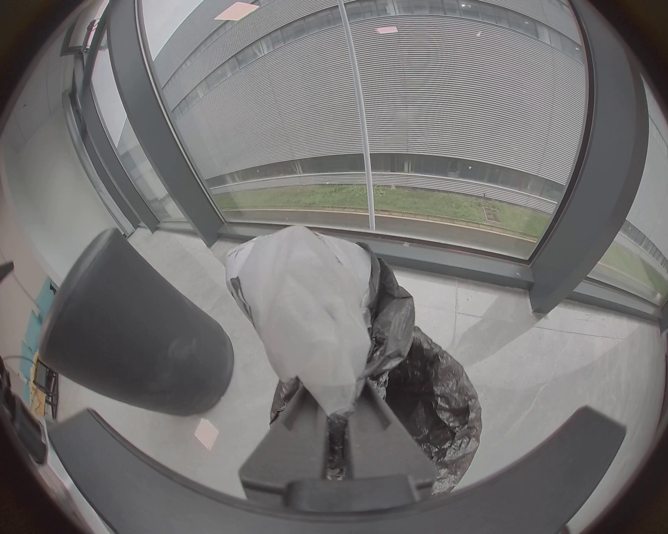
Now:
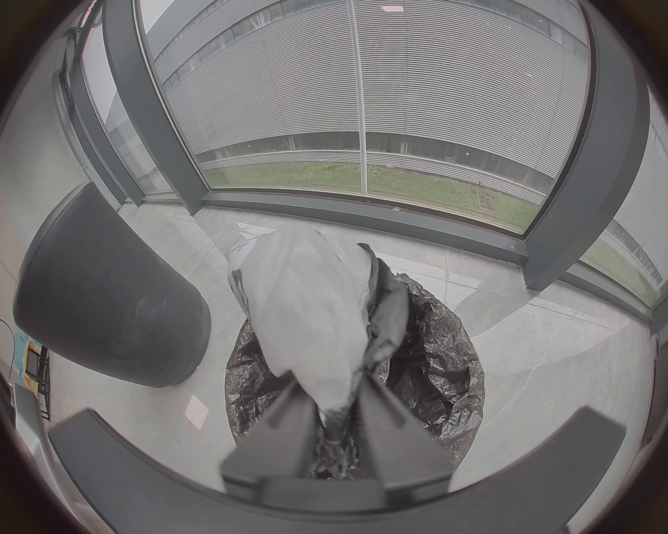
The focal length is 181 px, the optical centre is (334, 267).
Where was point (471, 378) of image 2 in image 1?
[470, 413]
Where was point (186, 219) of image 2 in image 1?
[203, 250]
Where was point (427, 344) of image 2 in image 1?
[435, 387]
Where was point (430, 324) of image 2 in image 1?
[438, 372]
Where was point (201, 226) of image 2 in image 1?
[218, 259]
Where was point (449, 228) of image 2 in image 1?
[456, 260]
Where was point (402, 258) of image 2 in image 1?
[413, 292]
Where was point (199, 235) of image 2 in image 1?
[217, 268]
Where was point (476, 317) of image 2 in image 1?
[484, 345]
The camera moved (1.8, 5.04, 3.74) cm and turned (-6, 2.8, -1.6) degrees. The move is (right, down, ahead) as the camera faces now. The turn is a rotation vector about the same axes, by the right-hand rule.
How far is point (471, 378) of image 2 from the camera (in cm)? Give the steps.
Match in image 1: (470, 413)
Lens distortion: too large to triangulate
Depth ≈ 11.3 cm
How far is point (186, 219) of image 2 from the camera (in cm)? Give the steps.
Match in image 1: (203, 250)
Lens distortion: too large to triangulate
Depth ≈ 80.7 cm
